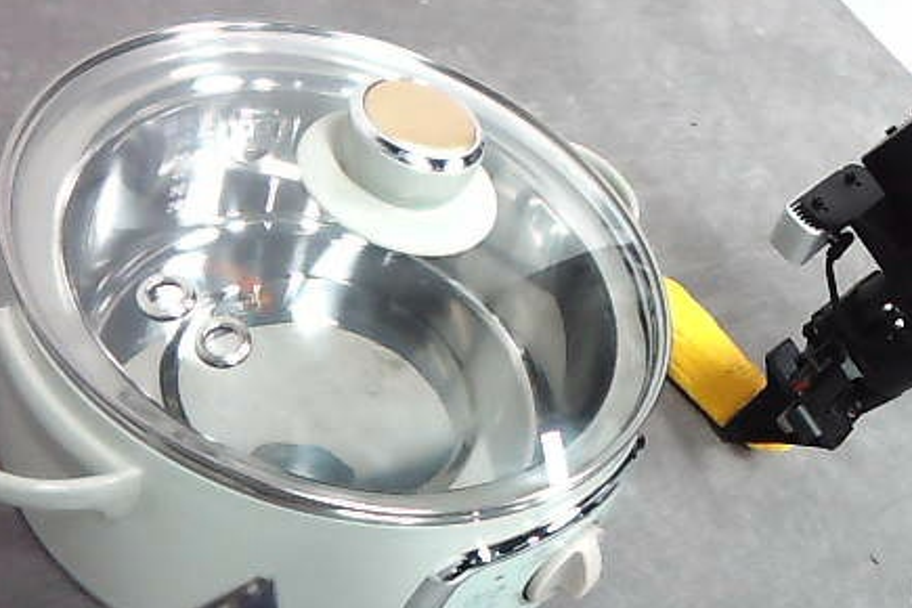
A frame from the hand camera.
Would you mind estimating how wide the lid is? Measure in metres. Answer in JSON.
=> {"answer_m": 0.235}
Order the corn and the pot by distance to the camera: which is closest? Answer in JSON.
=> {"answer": "pot"}
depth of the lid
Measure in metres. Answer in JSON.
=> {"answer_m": 0.451}
